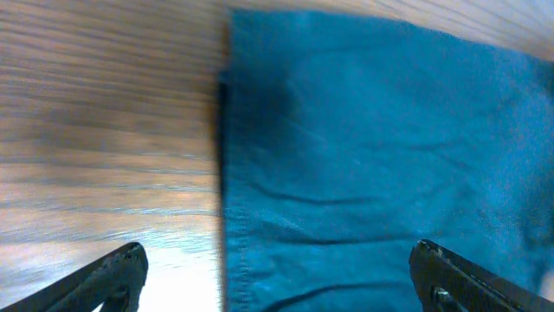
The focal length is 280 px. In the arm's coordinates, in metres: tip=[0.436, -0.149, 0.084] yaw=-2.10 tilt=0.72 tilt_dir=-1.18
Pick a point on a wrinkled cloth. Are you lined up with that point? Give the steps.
Wrinkled cloth: at (387, 116)
Where the gripper would land if lowered straight down: (208, 221)
Gap right in the picture ~ 0.154 m
Gap up in the picture ~ 0.085 m
Picture right, in the arm's axes = (cos(yaw), sin(yaw)) = (cos(-2.10), sin(-2.10)) = (-0.505, -0.863)
Picture up, in the arm's axes = (-sin(yaw), cos(yaw)) = (0.863, -0.505)
Move = gap right * picture right + gap up * picture up = 0.154 * (-0.505, -0.863) + 0.085 * (0.863, -0.505) = (-0.004, -0.176) m
Goal = tip + move = (0.436, -0.149) + (-0.004, -0.176) = (0.432, -0.325) m
Length of the move = sqrt((-0.004)**2 + (-0.176)**2) = 0.176 m
Lined up (within 0.02 m)? 0.176 >= 0.02, so no
